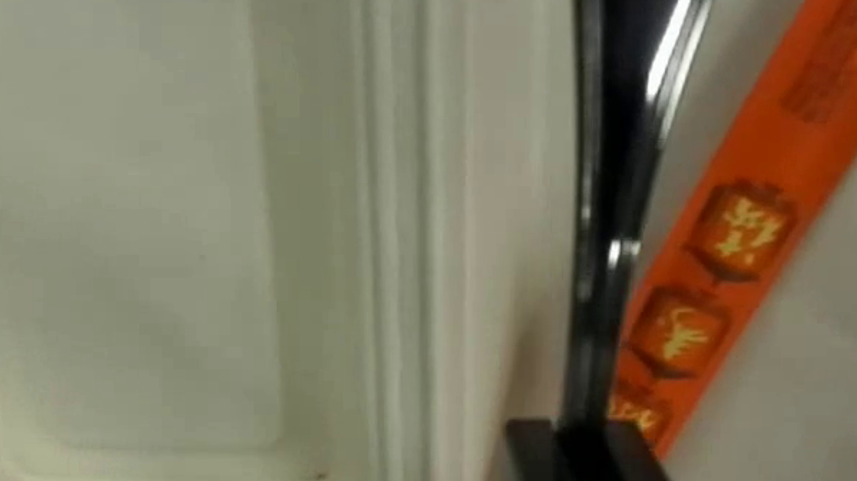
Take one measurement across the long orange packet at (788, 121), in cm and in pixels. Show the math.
Physical span ≈ 2.8 cm
Endpoints: (748, 96), (853, 163)
Apparent span = √((853 - 748)² + (163 - 96)²) = 125 px
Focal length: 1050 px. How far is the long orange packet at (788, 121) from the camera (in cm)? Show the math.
Distance = focal length · physical span / apparent span = 1050 · 2.8 / 125 = 23.5 cm
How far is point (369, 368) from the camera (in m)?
0.27
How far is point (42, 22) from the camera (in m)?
0.28
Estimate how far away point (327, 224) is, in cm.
28.7
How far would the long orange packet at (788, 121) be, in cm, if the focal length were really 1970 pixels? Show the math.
Distance = focal length · physical span / apparent span = 1970 · 2.8 / 125 = 44.1 cm
